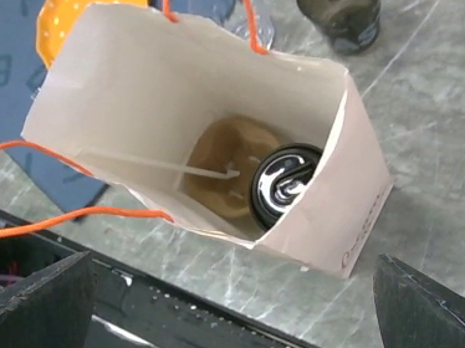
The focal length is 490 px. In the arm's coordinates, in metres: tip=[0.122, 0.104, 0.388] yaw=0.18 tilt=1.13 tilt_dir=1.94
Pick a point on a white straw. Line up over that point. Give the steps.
White straw: pixel (168, 165)
Where the gripper would land: (386, 302)
Error right in the image: about -0.209 m
Error up in the image: about 0.143 m
Image right, in the arm's axes = (cos(yaw), sin(yaw)) = (cos(0.18), sin(0.18)) = (0.984, 0.179)
Image up, in the arm's axes = (-sin(yaw), cos(yaw)) = (-0.179, 0.984)
Move = error right * image right + error up * image up = -0.209 * (0.984, 0.179) + 0.143 * (-0.179, 0.984) = (-0.231, 0.103) m
New position = tip + move = (0.122, 0.104) + (-0.231, 0.103) = (-0.109, 0.207) m
Distance to move = sqrt((-0.231)^2 + 0.103^2) = 0.253 m
Already lined up (within 0.02 m)? 0.253 >= 0.02, so no
